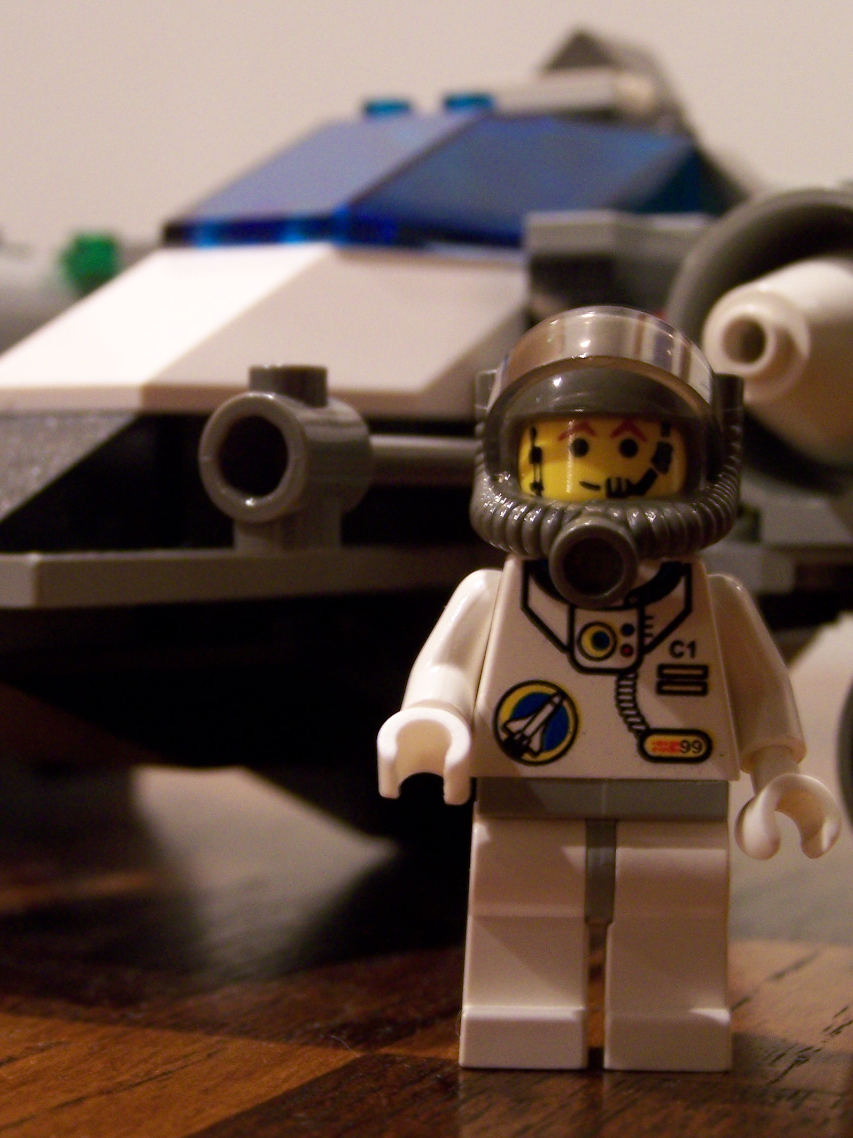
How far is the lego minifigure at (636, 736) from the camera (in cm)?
17.3
